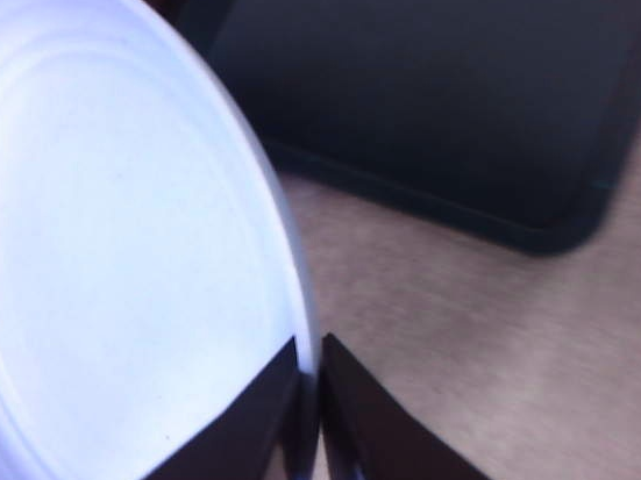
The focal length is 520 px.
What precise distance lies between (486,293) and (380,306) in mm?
50

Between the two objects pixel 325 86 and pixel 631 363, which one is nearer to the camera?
pixel 631 363

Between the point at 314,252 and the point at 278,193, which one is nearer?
the point at 278,193

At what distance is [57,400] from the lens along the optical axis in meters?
0.190

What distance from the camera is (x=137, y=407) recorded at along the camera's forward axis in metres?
0.164

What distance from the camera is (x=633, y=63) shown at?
0.782ft

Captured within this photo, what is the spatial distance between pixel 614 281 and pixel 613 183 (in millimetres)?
43

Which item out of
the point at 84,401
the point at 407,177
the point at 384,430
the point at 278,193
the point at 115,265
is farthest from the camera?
the point at 407,177

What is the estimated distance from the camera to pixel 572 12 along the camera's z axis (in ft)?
0.819

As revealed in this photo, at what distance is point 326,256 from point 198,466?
20.3cm

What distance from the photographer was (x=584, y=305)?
23.5 centimetres

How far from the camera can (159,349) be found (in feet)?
0.509

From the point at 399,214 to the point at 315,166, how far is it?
0.051 metres

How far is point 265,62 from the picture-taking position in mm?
294

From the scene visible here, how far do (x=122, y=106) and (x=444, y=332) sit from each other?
176mm

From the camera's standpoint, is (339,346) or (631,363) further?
(631,363)

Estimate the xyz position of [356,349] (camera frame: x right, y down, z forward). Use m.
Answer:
(0.018, 0.054, 0.262)

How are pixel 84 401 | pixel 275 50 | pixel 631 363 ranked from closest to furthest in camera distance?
pixel 84 401, pixel 631 363, pixel 275 50

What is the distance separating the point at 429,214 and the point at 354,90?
0.260 feet

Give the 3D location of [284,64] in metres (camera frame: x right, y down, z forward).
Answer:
(-0.020, -0.099, 0.291)

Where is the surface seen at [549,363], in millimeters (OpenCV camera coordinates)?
(101, 54, 236)

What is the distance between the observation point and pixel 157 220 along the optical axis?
14.7cm

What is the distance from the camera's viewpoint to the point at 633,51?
0.239 metres
